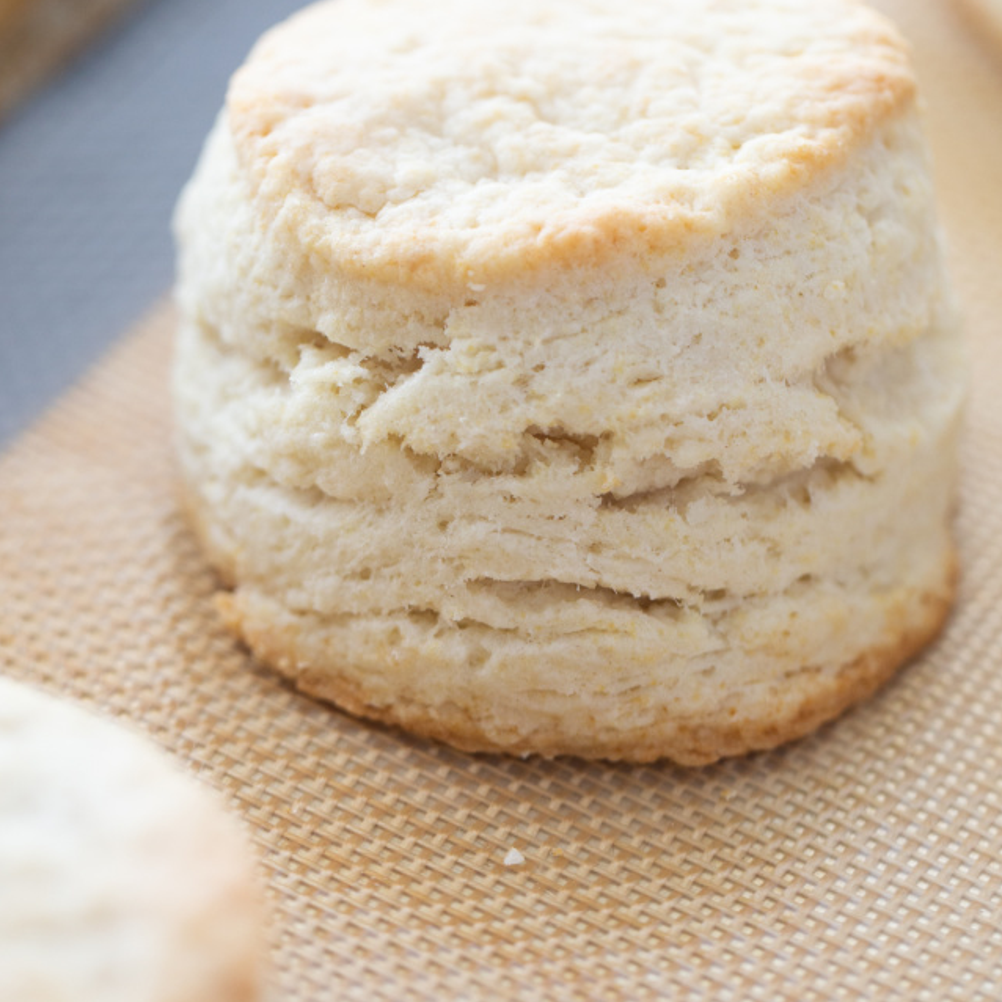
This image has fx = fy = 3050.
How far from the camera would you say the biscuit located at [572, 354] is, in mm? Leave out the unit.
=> 234
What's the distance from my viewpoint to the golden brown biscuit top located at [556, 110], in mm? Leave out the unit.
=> 246
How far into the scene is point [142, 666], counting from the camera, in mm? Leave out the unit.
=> 255
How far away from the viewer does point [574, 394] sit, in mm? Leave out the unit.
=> 234
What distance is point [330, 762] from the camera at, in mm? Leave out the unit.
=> 248
